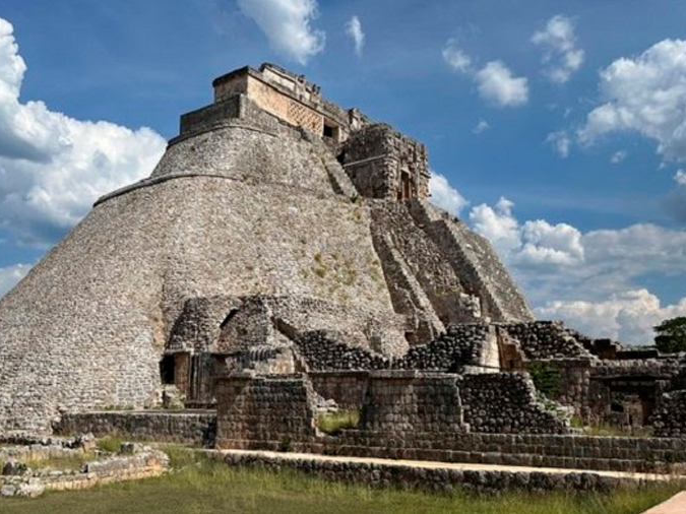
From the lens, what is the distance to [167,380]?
25448 millimetres

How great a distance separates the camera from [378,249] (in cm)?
3517

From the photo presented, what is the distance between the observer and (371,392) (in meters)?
14.9

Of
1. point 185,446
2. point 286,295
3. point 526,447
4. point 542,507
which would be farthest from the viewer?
point 286,295

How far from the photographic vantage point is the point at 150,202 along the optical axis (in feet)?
107

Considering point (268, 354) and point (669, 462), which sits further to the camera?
point (268, 354)

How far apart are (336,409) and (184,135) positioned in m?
26.0

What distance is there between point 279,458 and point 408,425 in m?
2.44

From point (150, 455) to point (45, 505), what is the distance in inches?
161

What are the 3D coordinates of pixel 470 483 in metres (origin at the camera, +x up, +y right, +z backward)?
(-3.34, 1.87, -11.46)

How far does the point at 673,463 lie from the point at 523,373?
3.17m

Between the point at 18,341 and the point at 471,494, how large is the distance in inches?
747

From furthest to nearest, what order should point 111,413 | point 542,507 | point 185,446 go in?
1. point 111,413
2. point 185,446
3. point 542,507

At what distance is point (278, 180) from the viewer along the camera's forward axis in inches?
1437

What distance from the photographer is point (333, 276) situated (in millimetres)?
31796

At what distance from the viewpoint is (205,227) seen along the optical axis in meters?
30.9

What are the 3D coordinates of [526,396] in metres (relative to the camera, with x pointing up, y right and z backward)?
(-2.47, 3.25, -13.77)

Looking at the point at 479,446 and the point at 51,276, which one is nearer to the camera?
the point at 479,446

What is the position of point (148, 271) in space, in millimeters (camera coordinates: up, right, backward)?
(-543, -7177, -28127)

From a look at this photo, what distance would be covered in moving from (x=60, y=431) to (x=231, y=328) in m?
6.49

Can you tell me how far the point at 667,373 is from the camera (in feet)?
54.4

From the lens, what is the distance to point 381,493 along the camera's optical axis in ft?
39.4

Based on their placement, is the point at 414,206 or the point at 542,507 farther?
the point at 414,206
